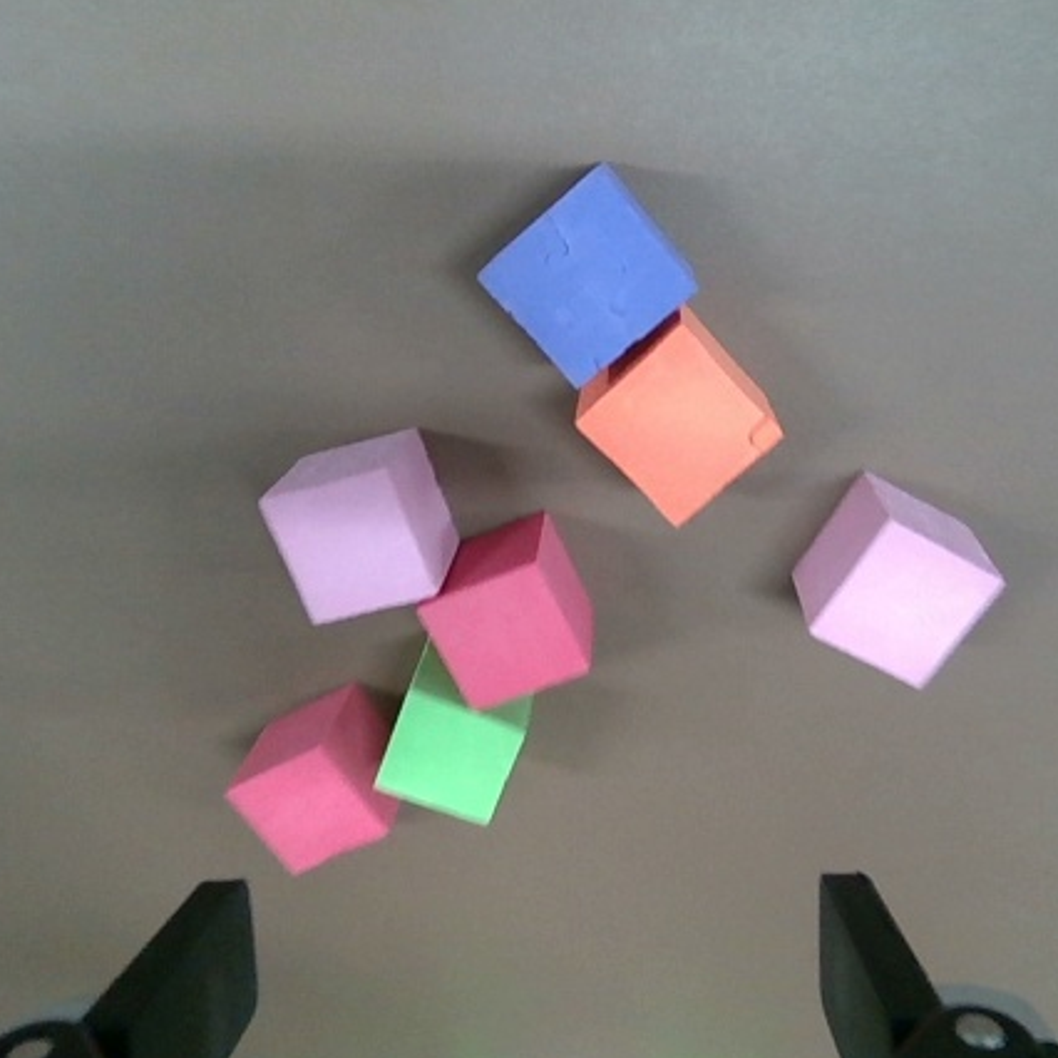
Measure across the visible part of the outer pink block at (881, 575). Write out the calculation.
Actual size ≈ 7.9 cm
Endpoints: (819, 534), (966, 632)
Apparent size = √((966 − 819)² + (632 − 534)²) = 177 px
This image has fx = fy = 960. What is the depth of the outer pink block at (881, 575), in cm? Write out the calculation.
Distance = focal length × actual size / apparent size = 960 × 7.9 / 177 = 42.8 cm
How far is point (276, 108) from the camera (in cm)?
39.8
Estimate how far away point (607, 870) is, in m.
0.552
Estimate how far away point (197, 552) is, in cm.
48.3
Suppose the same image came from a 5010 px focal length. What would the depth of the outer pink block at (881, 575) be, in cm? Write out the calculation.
Distance = focal length × actual size / apparent size = 5010 × 7.9 / 177 = 223.6 cm
